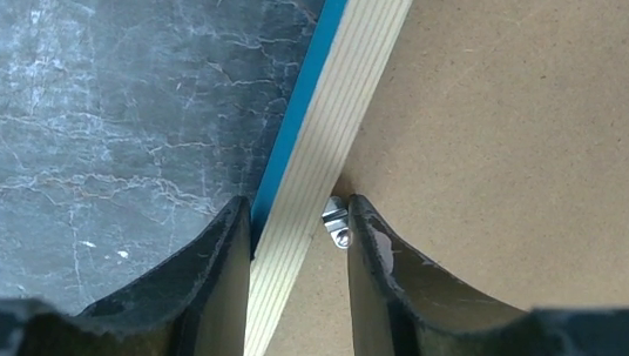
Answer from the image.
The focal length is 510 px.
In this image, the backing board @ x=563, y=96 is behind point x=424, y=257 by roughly 0.05 m.
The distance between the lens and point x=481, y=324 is 0.07 m.
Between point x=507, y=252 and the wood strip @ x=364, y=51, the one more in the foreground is the wood strip @ x=364, y=51.
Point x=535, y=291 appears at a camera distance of 0.19 m.
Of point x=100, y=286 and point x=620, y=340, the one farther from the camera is point x=100, y=286.
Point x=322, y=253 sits 0.16 m from the camera.
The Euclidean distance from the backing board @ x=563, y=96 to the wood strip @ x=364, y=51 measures 0.07 m.
